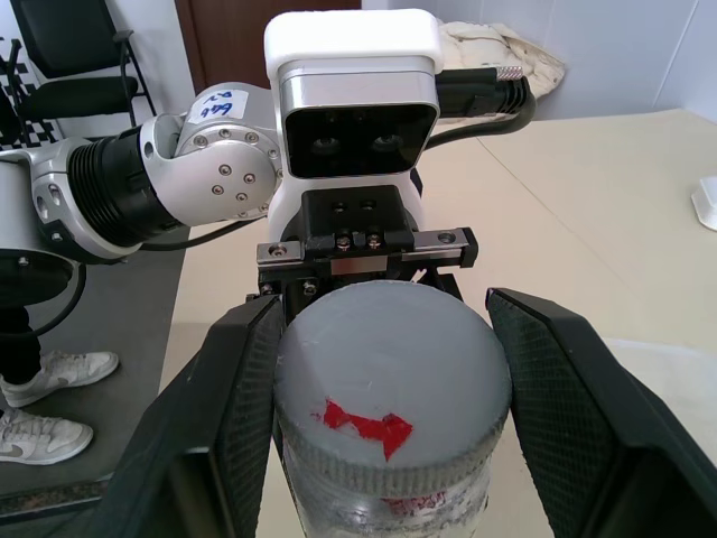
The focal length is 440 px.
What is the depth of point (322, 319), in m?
0.095
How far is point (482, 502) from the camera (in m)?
0.091
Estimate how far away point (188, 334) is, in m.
0.357
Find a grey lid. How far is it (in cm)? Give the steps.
Pixel: (382, 348)
Opposite edges: (276, 388), (510, 388)
Size in pixels = 510 - 276 = 234 px
Physical size ~ 4.4 cm
Depth = focal length * physical size / size in pixels = 440 * 4.4 / 234 = 8.3 cm
